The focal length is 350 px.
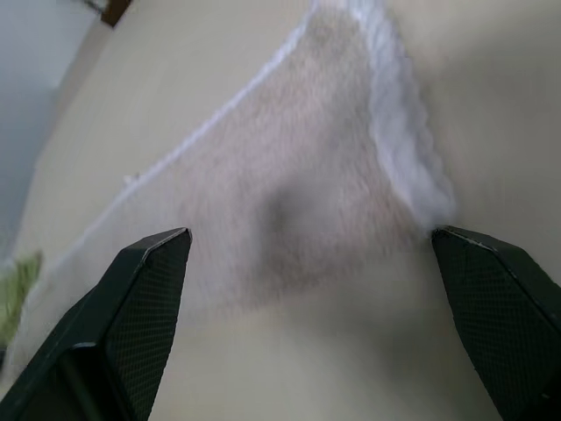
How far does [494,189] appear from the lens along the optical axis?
8.4cm

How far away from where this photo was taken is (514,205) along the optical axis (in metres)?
0.082

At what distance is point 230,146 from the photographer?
0.165m

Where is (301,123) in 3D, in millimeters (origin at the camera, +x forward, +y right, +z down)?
(131, 10, -33)

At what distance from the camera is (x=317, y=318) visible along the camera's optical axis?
0.111 metres

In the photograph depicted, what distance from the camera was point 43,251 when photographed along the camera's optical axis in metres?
0.441

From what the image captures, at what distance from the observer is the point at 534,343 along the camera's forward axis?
0.060 meters

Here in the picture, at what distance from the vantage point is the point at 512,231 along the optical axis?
0.081m

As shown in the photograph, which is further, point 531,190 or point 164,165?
point 164,165

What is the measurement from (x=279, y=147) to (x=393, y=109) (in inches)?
1.93

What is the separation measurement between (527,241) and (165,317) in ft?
0.280

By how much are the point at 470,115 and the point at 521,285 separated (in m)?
0.048

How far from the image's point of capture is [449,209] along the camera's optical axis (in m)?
0.090

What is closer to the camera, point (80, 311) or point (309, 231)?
point (80, 311)

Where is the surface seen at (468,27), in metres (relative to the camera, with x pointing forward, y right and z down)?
(0.098, 0.055, -0.052)

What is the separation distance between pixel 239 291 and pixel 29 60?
97.2 cm

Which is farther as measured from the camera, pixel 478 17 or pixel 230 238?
pixel 230 238

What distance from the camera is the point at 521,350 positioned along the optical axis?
0.207 feet

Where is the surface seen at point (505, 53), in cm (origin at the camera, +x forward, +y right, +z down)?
(8.9, 6.0, -4.1)

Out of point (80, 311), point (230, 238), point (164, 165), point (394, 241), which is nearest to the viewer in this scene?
point (80, 311)

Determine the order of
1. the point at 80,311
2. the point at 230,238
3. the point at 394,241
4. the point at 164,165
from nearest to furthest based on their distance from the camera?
the point at 80,311
the point at 394,241
the point at 230,238
the point at 164,165

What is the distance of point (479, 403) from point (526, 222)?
0.141ft

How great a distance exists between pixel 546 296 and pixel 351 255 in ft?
0.167
